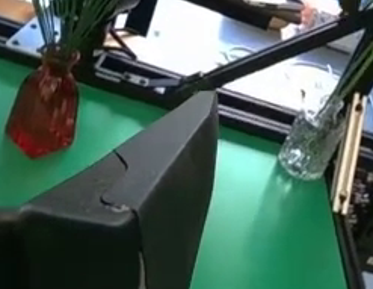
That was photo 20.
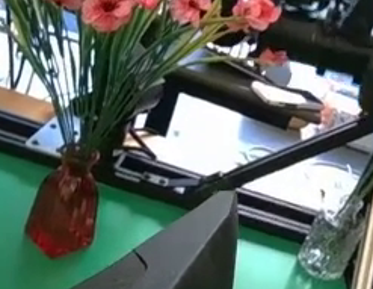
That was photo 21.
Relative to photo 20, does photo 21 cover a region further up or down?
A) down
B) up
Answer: B
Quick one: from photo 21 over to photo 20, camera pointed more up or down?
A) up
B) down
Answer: B
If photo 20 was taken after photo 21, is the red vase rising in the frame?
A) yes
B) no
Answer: A
